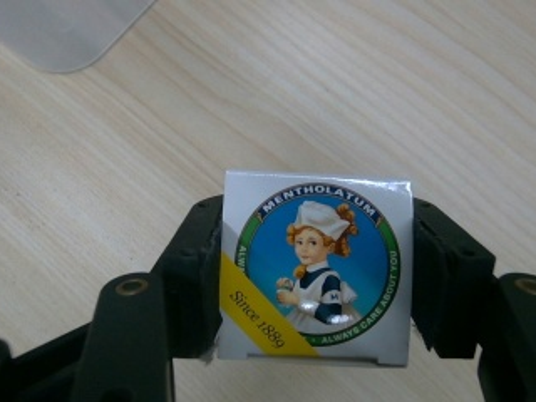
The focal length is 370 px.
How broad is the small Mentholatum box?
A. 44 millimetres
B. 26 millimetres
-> A
